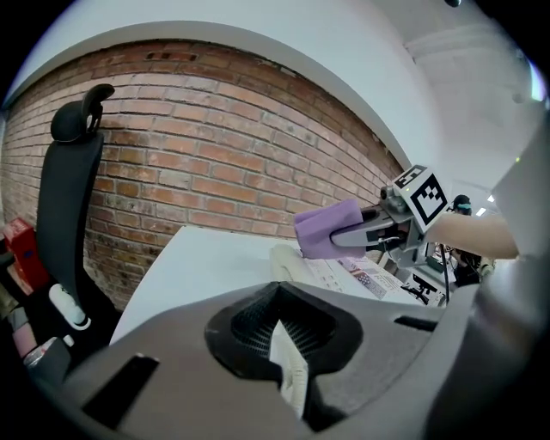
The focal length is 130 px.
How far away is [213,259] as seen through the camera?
310 millimetres

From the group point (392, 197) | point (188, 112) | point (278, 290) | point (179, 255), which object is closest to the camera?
point (278, 290)

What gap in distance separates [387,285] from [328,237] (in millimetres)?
346

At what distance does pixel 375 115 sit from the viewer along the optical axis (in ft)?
1.350

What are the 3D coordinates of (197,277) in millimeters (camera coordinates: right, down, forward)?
(-167, 123, 238)

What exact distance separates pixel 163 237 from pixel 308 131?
2.345 ft

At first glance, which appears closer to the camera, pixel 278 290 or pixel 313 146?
pixel 278 290

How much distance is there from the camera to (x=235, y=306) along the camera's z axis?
65 millimetres

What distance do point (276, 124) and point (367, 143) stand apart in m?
0.557

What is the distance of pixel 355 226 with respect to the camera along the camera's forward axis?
192 mm

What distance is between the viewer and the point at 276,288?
0.098m

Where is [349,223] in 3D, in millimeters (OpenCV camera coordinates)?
(120, 6, 197)

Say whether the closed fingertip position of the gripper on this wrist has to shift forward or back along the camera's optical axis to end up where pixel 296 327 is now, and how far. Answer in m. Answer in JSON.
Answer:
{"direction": "back", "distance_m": 0.030}

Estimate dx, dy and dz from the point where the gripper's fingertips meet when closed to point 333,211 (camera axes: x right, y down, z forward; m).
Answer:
(0.083, -0.065, 0.089)

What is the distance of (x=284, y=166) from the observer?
48.6cm

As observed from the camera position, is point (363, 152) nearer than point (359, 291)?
No

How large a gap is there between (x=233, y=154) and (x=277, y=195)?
22.5 centimetres

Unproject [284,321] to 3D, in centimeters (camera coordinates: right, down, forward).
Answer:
(0.7, 8.8, 9.4)

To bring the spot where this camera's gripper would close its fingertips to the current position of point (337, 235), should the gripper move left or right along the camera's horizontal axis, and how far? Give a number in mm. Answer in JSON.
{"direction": "right", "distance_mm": 94}

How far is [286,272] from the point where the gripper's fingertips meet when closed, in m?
0.144

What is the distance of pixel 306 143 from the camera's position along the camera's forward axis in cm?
48.5

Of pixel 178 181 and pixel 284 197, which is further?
pixel 284 197

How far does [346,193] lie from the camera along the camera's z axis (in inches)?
25.29

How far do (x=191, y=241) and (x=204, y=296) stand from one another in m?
0.205

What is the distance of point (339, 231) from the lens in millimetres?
206

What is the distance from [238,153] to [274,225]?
31.7 centimetres

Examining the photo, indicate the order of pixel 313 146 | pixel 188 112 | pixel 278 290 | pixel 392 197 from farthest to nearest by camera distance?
pixel 313 146, pixel 188 112, pixel 392 197, pixel 278 290
